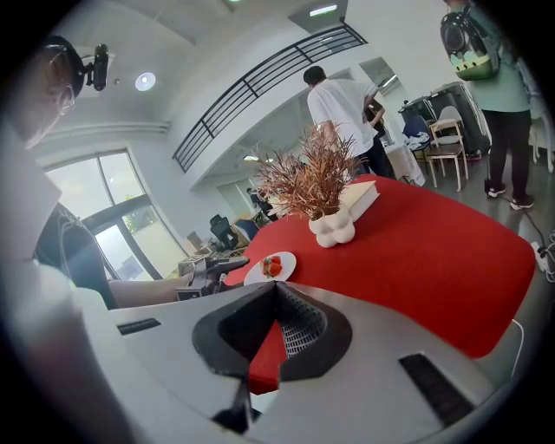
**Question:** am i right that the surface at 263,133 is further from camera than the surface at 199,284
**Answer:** yes

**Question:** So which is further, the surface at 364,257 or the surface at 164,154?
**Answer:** the surface at 164,154

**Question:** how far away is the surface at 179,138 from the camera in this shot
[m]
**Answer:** 3.1m

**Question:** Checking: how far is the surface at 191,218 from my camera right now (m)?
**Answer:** 3.3m

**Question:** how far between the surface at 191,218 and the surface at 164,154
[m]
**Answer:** 2.3m

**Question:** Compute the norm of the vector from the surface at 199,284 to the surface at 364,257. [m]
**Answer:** 0.3m

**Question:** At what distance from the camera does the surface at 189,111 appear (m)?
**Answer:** 2.7m

